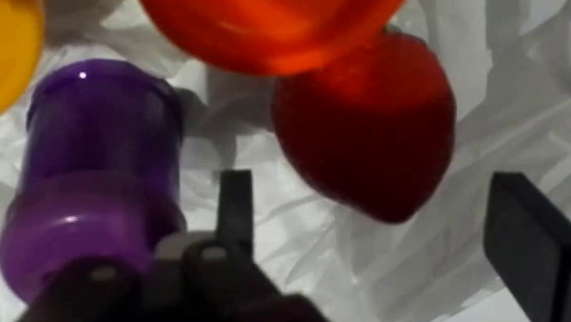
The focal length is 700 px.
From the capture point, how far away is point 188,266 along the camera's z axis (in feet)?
0.397

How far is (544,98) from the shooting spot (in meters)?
0.192

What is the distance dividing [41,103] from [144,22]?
3.6 centimetres

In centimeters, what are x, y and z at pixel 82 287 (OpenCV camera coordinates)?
(-3.2, 2.0, 11.1)

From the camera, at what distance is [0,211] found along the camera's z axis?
8.26 inches

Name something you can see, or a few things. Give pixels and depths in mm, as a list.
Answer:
- purple jar (101, 159): 163 mm

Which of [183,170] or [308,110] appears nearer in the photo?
[308,110]

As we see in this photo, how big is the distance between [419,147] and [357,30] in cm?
4.1

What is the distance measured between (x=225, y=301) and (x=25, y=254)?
7.0cm

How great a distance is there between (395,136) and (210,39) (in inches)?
2.07

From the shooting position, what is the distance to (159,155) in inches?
6.82

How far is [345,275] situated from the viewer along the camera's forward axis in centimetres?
25.2

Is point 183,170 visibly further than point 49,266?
Yes

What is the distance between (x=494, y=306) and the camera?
0.943 ft

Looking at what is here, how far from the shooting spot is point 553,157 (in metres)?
0.204

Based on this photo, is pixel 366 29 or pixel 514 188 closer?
pixel 366 29

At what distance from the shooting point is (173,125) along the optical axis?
18.6cm

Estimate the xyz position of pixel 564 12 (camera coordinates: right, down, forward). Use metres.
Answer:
(0.069, -0.037, 0.174)
